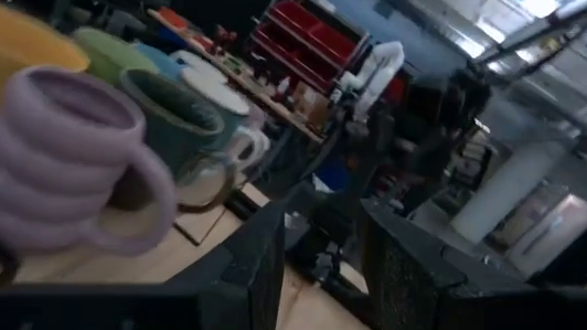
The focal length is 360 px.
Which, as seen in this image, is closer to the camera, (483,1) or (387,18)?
(483,1)

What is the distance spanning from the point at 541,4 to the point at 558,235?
2885 mm

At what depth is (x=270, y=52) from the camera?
4.06 m

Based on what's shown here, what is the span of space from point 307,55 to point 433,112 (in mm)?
3959

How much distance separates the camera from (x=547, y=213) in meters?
4.63

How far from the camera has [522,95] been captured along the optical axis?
14.715 feet

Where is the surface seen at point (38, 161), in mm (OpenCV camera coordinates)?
(-157, -2, 217)

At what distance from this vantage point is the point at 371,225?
0.09 m

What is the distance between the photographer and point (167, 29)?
3.01m

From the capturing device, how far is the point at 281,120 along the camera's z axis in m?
2.95

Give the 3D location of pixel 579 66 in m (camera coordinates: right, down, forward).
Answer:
(3.181, -1.091, 3.910)

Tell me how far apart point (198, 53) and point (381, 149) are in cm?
276.5

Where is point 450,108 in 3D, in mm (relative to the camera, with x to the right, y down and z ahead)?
(202, -72, 457)

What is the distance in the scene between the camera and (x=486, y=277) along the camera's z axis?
62mm

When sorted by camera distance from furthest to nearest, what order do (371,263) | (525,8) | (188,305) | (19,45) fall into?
(525,8)
(19,45)
(371,263)
(188,305)

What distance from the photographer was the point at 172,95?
1.196 ft

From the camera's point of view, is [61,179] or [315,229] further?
[315,229]

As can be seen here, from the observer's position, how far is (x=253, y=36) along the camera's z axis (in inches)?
159.01

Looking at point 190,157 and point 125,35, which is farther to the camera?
point 125,35

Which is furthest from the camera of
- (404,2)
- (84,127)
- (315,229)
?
(404,2)

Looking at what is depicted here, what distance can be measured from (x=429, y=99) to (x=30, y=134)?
1.318 ft

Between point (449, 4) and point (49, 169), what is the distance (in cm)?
494.3

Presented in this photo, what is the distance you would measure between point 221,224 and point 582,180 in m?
5.29
